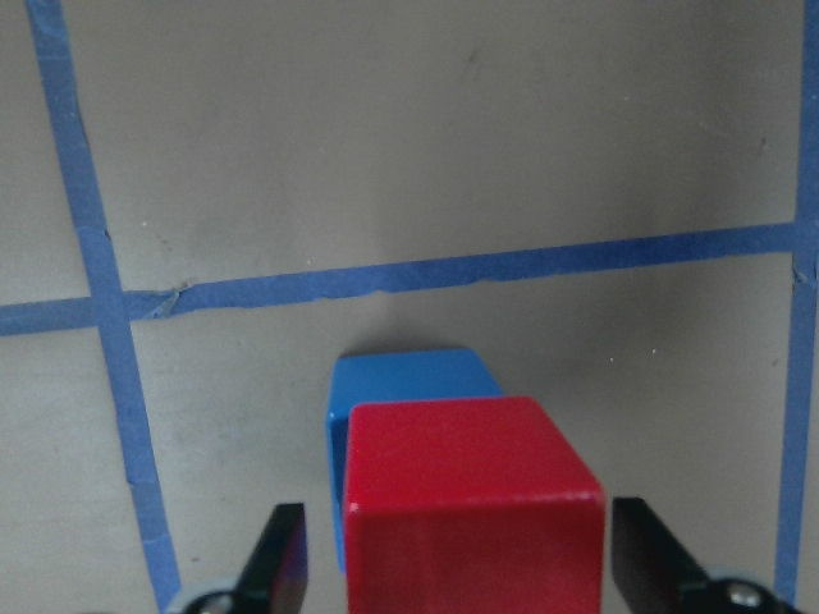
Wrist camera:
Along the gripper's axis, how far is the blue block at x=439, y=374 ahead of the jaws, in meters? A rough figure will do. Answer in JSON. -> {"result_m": 0.02}
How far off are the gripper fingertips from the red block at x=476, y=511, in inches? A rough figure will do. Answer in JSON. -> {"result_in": 2}
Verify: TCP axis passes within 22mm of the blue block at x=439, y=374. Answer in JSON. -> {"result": false}
